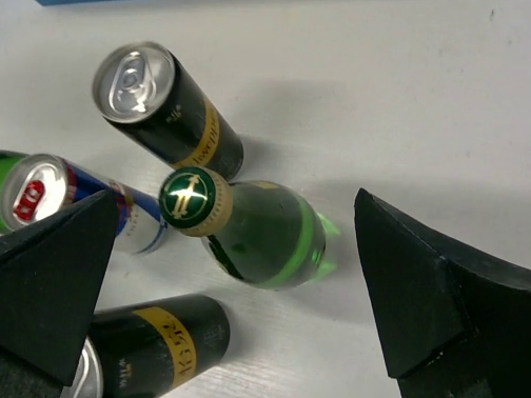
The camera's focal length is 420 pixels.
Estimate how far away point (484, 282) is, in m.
0.070
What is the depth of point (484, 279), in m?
0.072
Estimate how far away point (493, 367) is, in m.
0.066
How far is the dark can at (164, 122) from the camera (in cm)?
26.6
